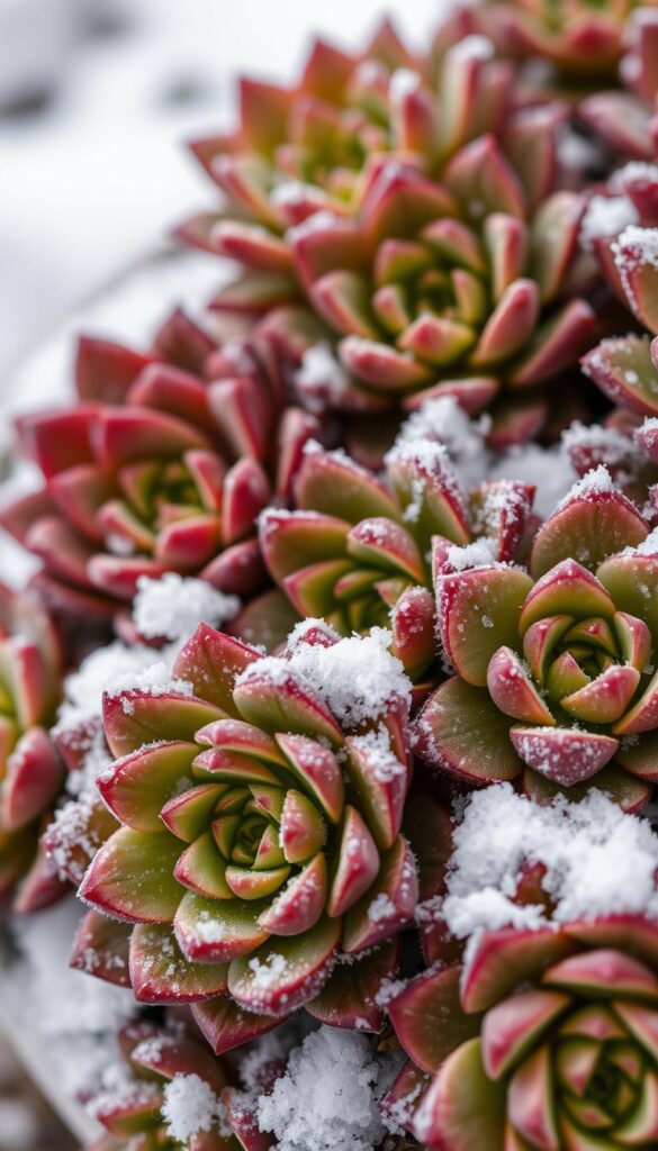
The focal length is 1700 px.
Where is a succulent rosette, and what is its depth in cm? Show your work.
Pixel: (257, 822)
Edges: (205, 1025), (309, 625)
Size in the image = √((309 − 205)² + (1025 − 625)²) = 413 px
True size ≈ 8.2 cm
Distance = focal length × true size / size in the image = 1700 × 8.2 / 413 = 33.8 cm
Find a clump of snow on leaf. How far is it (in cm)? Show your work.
Pixel: (341, 670)
Edges: (253, 663), (411, 686)
Size in the image = √((411 − 253)² + (686 − 663)²) = 160 px
True size ≈ 3.2 cm
Distance = focal length × true size / size in the image = 1700 × 3.2 / 160 = 34.0 cm
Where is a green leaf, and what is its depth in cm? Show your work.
Pixel: (135, 877)
Edges: (89, 903), (180, 851)
Size in the image = √((180 − 89)² + (903 − 851)²) = 105 px
True size ≈ 2.1 cm
Distance = focal length × true size / size in the image = 1700 × 2.1 / 105 = 34.0 cm
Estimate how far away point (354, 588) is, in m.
0.372
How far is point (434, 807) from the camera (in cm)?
35.1
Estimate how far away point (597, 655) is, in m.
0.343
